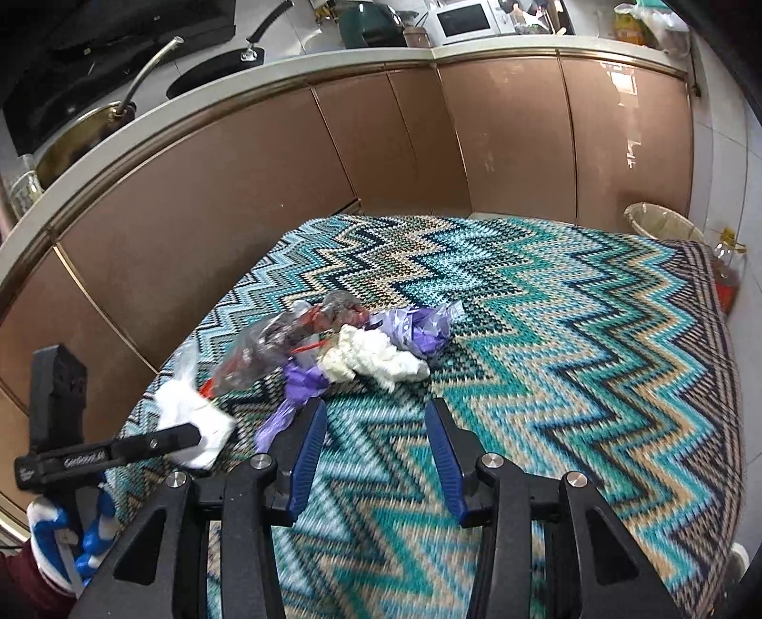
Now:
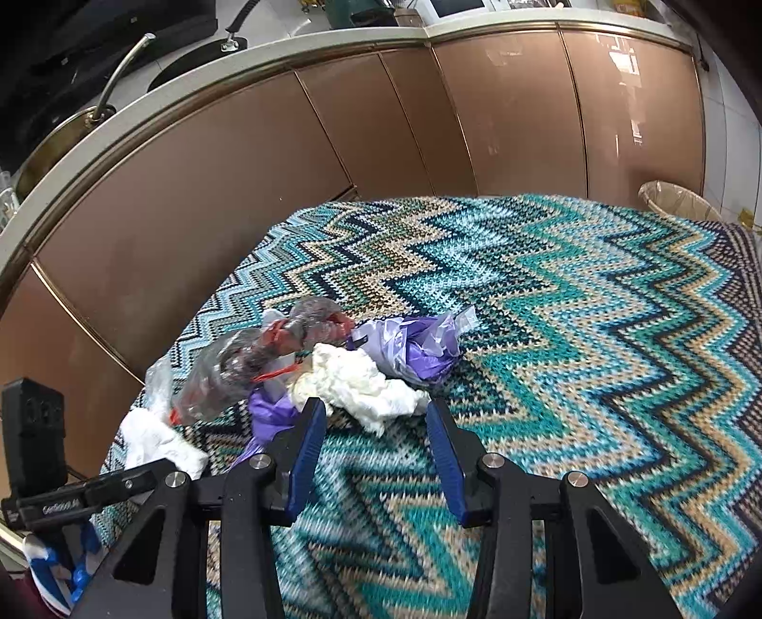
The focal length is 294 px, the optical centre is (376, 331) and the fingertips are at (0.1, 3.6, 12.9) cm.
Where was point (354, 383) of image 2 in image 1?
[375, 351]
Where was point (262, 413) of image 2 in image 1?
[296, 377]
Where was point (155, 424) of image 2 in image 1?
[188, 393]
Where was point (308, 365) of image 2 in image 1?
[334, 342]
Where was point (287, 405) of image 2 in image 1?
[317, 372]
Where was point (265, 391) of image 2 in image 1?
[297, 362]
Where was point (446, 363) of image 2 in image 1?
[440, 341]
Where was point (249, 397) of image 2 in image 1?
[285, 366]
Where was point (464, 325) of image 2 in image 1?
[454, 315]
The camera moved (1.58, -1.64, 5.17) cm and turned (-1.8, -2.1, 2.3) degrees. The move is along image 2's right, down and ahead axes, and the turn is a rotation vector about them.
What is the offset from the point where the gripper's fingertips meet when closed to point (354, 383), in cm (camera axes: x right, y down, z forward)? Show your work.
Match in image 1: (375, 351)
Lens distortion: small
Without the rotation = (375, 351) rotated by (1.8, 2.1, -2.3) degrees = (386, 342)
Disparity in y = 342 - 383 = -41 px
Pixels from centre = 342 - 331 = 11 px
Depth = (focal length * move down - pixels from centre * move ahead) / disparity = (294 * (-1.64) - 11 * 5.17) / (-41) = (-482.16 - 56.87) / (-41) = -539.03 / (-41) = 13.1 cm
Right of the camera = (x - centre x) * depth / focal length = (354 - 376) * 13.1 / 294 = -1.0 cm
Down from the camera = (y - centre y) * depth / focal length = (383 - 331) * 13.1 / 294 = 2.3 cm
Offset = (right, down, depth) - fingertips = (-1.0, 2.3, 13.1) - (0.1, 3.6, 12.9) = (-1.1, -1.3, 0.2) cm
Would closing now pinch that exact spot? maybe
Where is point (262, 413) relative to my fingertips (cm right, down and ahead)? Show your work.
Match in image 1: (296, 377)
Lens distortion: too large to triangulate
Depth: about 14.6 cm
Right of the camera: about -6.2 cm
Down from the camera: about 4.4 cm
Offset = (right, down, depth) - fingertips = (-6.2, 4.4, 14.6) - (0.1, 3.6, 12.9) = (-6.3, 0.8, 1.7) cm
Would closing now pinch that exact spot? no
